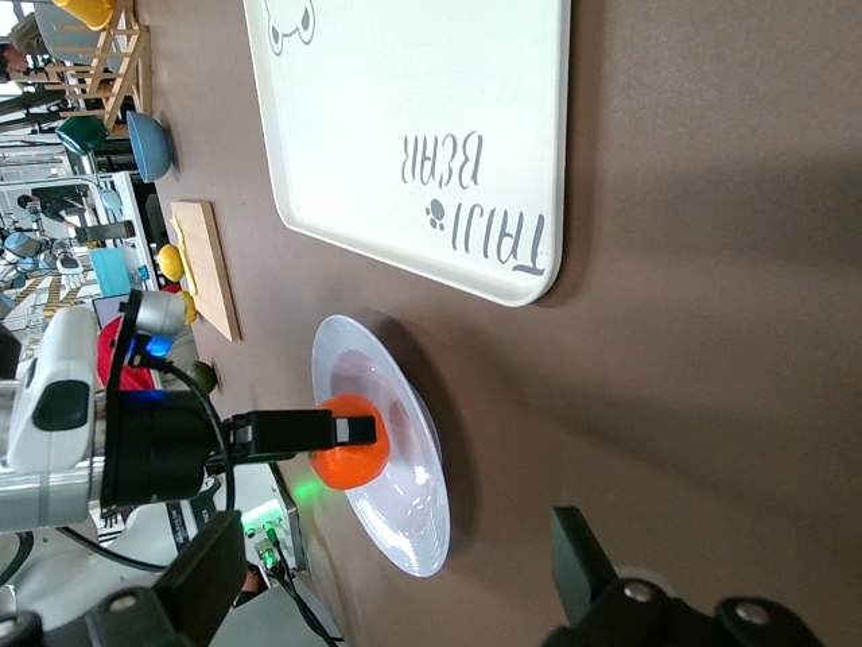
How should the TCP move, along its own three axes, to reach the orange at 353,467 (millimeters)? left: 52, down: 83, forward: 247
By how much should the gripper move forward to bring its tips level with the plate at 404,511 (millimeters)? 266
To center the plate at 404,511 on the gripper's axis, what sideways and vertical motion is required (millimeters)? left: 12, down: 130
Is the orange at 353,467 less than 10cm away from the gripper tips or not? no
